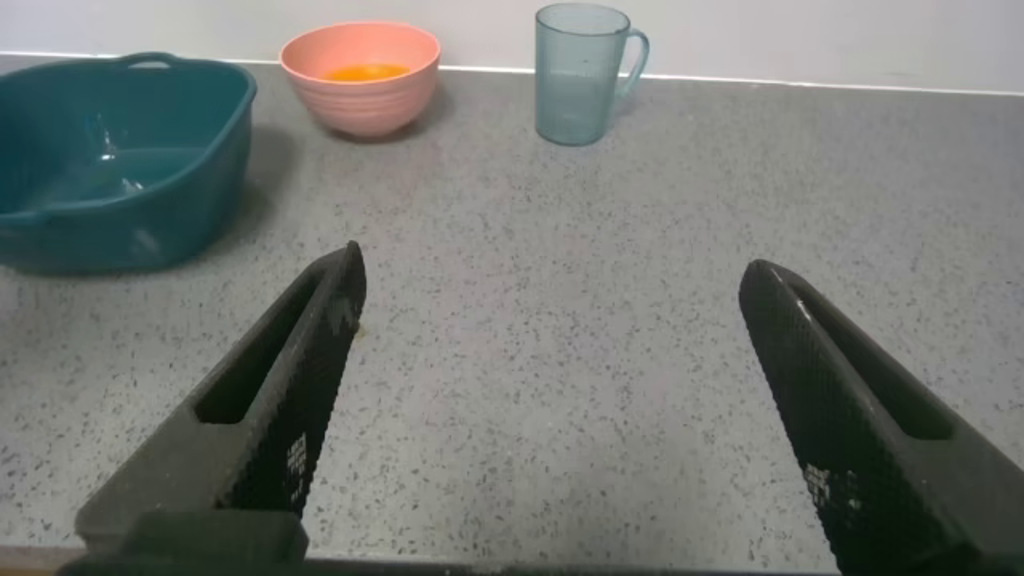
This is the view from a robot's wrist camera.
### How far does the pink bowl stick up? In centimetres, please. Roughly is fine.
I'd say 7 cm.

